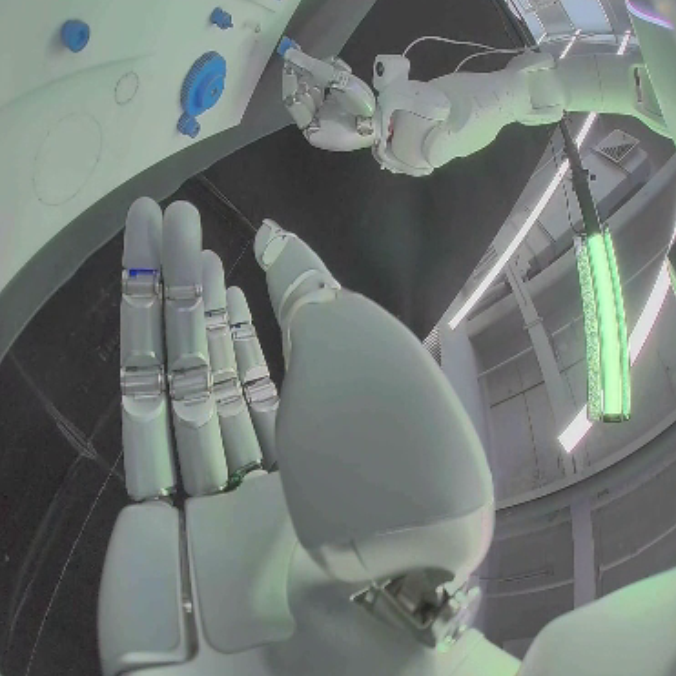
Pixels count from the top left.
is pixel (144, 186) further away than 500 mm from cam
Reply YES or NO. NO.
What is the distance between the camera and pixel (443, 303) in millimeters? ~1357 mm.
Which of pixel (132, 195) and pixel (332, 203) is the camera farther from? Pixel (332, 203).
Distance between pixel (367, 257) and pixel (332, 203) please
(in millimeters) ~272 mm.
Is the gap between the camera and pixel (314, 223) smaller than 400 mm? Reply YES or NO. NO.
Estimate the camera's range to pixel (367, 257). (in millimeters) ~1155 mm.
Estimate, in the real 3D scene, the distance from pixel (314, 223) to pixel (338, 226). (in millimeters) ~109 mm.
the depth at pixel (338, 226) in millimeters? ~1059 mm.
